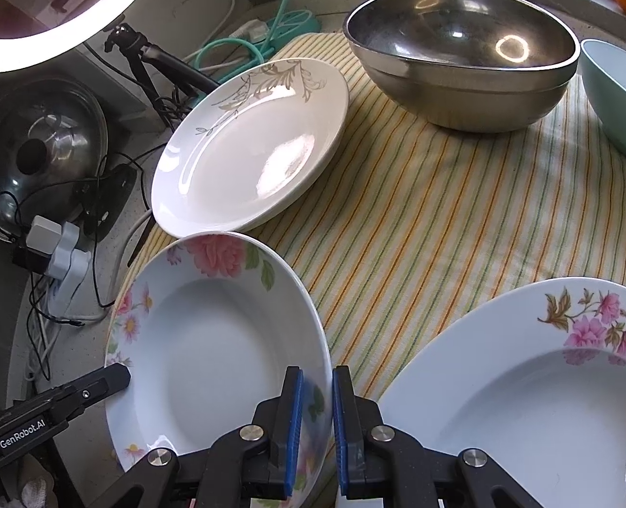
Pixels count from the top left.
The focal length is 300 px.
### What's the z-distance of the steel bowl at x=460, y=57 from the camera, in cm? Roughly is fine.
16 cm

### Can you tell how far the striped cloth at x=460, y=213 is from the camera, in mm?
149 mm

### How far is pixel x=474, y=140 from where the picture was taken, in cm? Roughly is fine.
16 cm

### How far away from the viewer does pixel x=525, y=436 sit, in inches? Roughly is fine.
4 in

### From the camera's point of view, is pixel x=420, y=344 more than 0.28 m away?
no

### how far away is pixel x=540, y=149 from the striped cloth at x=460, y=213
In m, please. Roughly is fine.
0.08 m

